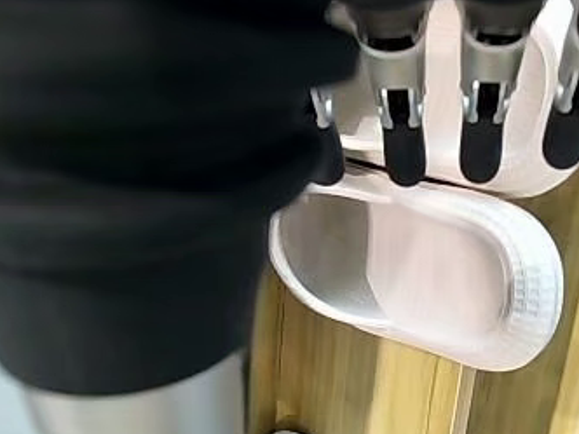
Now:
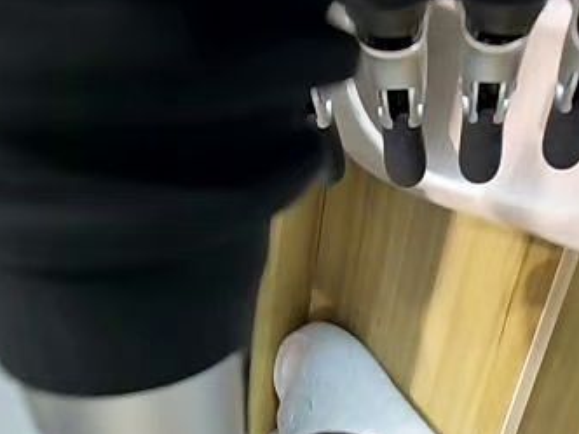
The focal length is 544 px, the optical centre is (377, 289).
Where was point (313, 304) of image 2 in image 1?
[278, 414]
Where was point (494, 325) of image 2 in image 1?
[421, 423]
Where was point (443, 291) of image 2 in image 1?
[379, 398]
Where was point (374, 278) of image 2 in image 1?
[325, 387]
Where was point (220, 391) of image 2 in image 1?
on the gripper
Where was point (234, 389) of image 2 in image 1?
on the gripper
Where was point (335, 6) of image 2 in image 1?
on the gripper
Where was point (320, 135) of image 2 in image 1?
on the gripper
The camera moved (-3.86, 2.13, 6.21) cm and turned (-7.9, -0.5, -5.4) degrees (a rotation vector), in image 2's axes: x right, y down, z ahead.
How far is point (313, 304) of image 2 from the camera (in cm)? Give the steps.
Match in image 1: (278, 414)
Lens distortion: small
Corrected for the turn = (278, 414) rotated by (7.9, 0.5, 5.4) degrees = (277, 328)
Parallax in x = 277 − 313 = -36 px
Pixels from centre = 277 − 377 = -100 px
Depth = (focal length × move right − pixels from centre × move ahead) ÷ parallax = (544 × (-3.86) − (-100) × 6.21) ÷ (-36) = (-2099.84 − (-621)) ÷ (-36) = -1478.84 ÷ (-36) = 41.1 cm
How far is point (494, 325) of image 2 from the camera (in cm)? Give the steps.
Match in image 1: (421, 423)
Lens distortion: small
Corrected for the turn = (421, 423) rotated by (7.9, 0.5, 5.4) degrees = (416, 349)
Parallax in x = 416 − 494 = -78 px
Pixels from centre = 416 − 377 = 39 px
Depth = (focal length × move right − pixels from centre × move ahead) ÷ parallax = (544 × (-3.86) − 39 × 6.21) ÷ (-78) = (-2099.84 − 242.19) ÷ (-78) = -2342.03 ÷ (-78) = 30.0 cm
